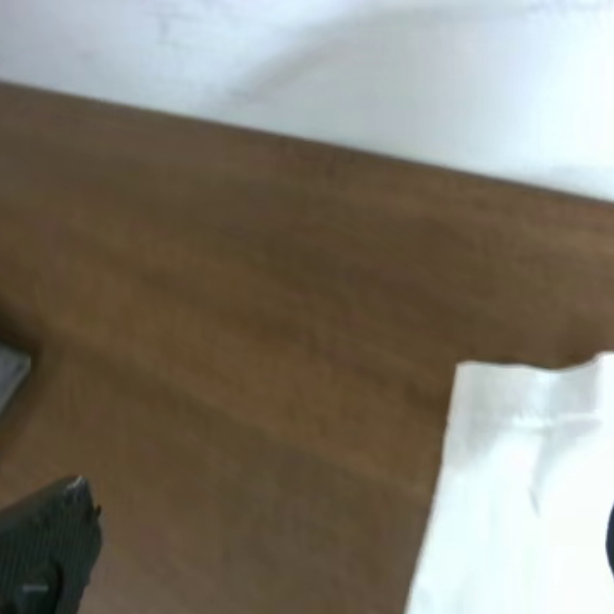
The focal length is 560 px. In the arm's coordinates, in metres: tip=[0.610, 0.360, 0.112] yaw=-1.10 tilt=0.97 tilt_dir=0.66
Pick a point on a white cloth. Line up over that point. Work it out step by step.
White cloth: at (556, 434)
Spot straight below the gripper: (438, 564)
Gap right in the picture: about 0.044 m
Gap up in the picture: about 0.038 m
Picture right, in the arm's axes = (cos(yaw), sin(yaw)) = (cos(-1.10), sin(-1.10)) = (0.454, -0.891)
Picture up, in the arm's axes = (-sin(yaw), cos(yaw)) = (0.891, 0.454)
Move = gap right * picture right + gap up * picture up = 0.044 * (0.454, -0.891) + 0.038 * (0.891, 0.454) = (0.054, -0.022) m
New position = tip + move = (0.610, 0.360) + (0.054, -0.022) = (0.664, 0.338) m
Length of the move = sqrt(0.054^2 + (-0.022)^2) = 0.058 m
Lined up already (within 0.02 m)? 0.058 >= 0.02, so no
